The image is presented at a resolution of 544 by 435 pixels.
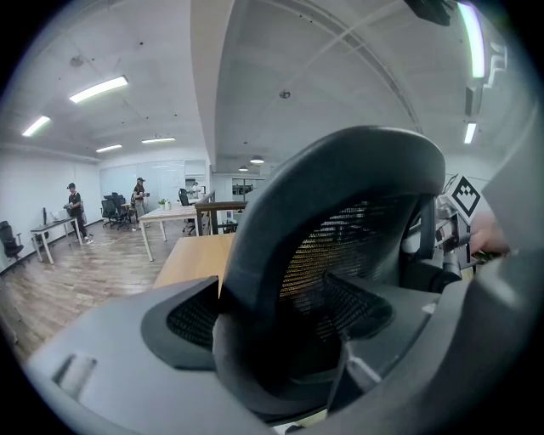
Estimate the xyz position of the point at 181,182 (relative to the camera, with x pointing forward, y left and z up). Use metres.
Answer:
(4.499, 3.669, 1.380)

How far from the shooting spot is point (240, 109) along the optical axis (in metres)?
2.83

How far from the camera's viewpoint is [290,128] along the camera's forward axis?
398.6 cm

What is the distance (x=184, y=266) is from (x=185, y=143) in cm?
557.1

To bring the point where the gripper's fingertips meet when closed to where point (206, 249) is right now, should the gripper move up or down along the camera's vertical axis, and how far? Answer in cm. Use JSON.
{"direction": "down", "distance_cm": 17.8}

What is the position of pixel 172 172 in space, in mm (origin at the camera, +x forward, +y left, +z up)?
(4205, 3963, 1757)

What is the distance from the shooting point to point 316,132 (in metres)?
4.09

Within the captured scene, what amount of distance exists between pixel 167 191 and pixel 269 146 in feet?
15.84

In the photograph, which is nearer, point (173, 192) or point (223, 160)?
point (173, 192)

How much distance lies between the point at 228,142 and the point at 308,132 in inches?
131.44

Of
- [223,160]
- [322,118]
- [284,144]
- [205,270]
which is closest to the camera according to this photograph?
[205,270]

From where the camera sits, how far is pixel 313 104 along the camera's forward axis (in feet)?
8.51

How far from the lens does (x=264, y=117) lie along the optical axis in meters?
3.33

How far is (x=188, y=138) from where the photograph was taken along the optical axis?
4055mm

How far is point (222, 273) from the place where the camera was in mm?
592

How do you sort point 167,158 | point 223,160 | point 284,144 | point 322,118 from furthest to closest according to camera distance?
1. point 223,160
2. point 284,144
3. point 167,158
4. point 322,118

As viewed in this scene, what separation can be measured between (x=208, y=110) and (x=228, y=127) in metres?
3.06

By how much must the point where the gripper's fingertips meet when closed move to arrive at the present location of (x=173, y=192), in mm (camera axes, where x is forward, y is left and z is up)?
(4266, 3936, 1006)

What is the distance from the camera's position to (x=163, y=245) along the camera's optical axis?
227.5 cm

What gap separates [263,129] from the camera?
13.306 feet

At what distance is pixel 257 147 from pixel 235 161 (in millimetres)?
1940

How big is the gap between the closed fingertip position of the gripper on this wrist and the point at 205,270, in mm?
652

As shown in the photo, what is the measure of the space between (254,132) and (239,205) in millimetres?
4209

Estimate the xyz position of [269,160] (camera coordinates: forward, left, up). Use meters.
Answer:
(7.235, 0.174, 3.322)

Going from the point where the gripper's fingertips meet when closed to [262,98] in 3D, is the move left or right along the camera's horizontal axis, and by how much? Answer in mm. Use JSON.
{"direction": "left", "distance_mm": 242}

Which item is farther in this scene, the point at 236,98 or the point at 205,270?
the point at 236,98

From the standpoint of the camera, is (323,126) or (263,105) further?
(323,126)
